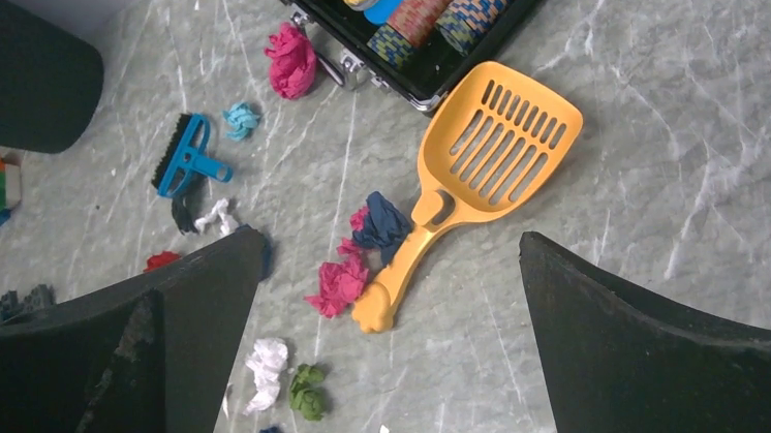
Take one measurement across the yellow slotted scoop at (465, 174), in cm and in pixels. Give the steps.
Real size ≈ 23.2 cm
Endpoints: (354, 306), (541, 85)
Apparent size = √((541 - 354)² + (306 - 85)²) = 289 px
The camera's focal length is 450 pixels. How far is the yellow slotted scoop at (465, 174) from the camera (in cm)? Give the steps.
Depth = focal length · real size / apparent size = 450 · 23.2 / 289 = 36.1 cm
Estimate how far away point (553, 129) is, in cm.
33.5
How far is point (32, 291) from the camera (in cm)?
60.4
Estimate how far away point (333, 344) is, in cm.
39.8
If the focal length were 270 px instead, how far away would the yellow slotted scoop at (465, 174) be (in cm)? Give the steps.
Depth = focal length · real size / apparent size = 270 · 23.2 / 289 = 21.7 cm
